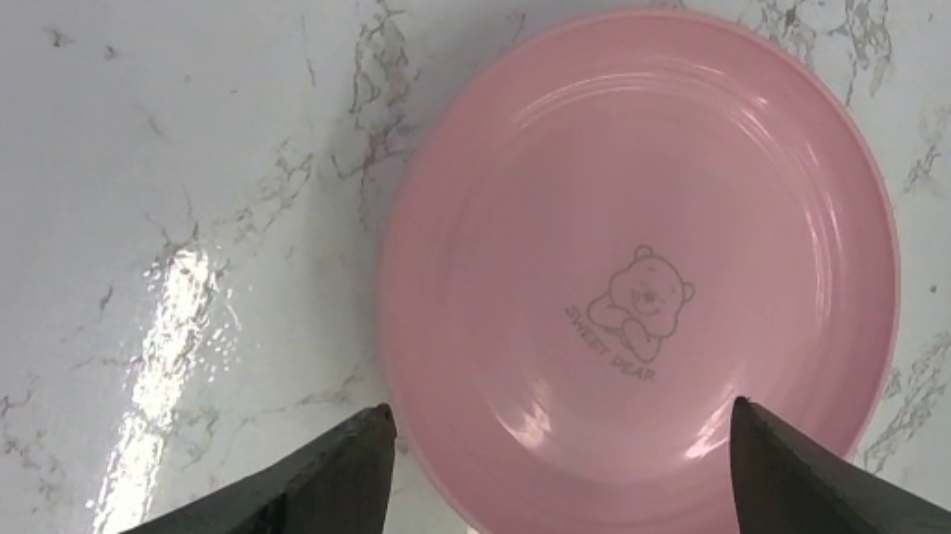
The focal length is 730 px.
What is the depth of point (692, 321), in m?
0.286
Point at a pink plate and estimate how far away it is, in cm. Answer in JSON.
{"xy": [640, 282], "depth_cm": 27.6}
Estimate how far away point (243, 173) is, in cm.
22.9
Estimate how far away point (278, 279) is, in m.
0.235
